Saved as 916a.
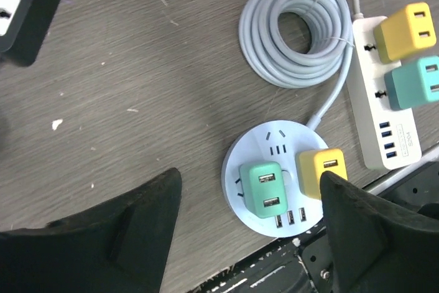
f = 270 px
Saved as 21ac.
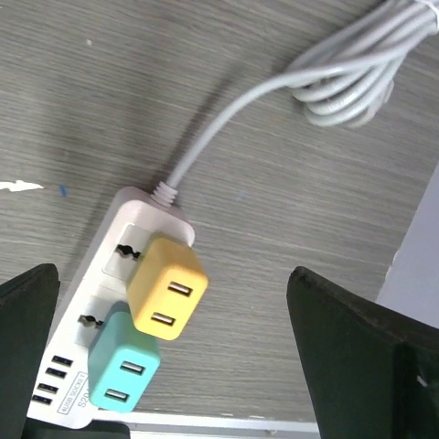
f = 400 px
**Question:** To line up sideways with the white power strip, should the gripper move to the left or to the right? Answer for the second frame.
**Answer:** Left

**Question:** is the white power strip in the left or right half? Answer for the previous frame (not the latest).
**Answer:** Right

